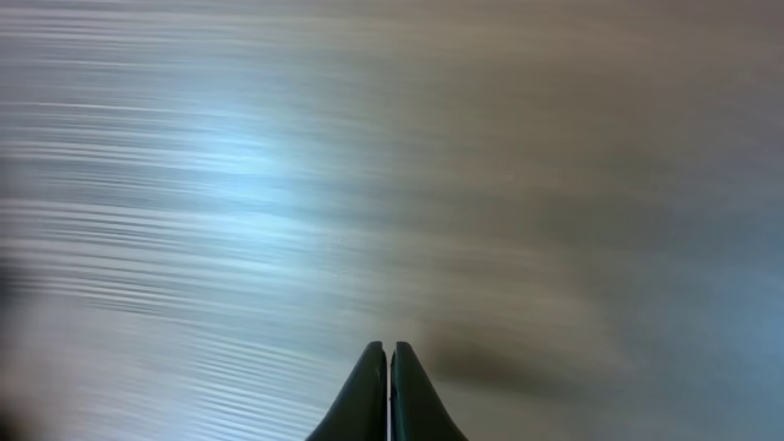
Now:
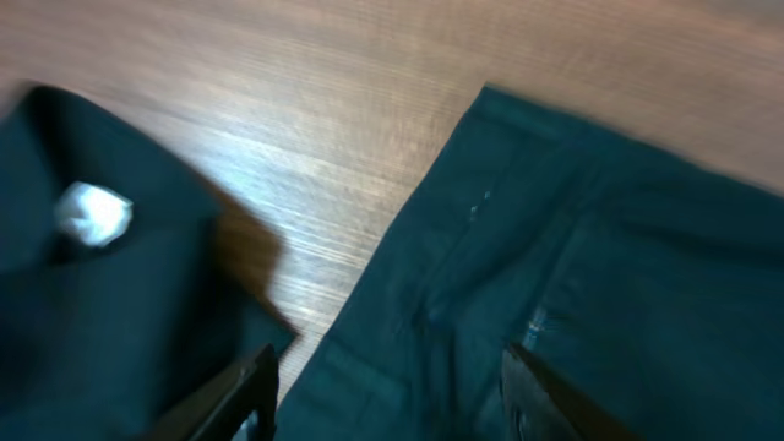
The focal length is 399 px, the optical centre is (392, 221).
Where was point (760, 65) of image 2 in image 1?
out of view
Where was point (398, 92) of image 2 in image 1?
out of view
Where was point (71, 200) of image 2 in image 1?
out of view
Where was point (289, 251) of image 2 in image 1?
out of view
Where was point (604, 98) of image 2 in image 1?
out of view
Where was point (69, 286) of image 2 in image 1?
out of view
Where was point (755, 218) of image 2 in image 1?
out of view
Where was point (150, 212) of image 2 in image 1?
out of view
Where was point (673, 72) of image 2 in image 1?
out of view
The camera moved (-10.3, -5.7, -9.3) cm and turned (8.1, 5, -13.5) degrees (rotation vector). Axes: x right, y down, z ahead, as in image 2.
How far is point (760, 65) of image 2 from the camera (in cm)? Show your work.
Same point in image 1: out of view, so can't triangulate
Estimated depth ≈ 24.8 cm
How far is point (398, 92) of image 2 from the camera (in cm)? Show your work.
Same point in image 1: out of view, so can't triangulate
Estimated depth ≈ 24.8 cm
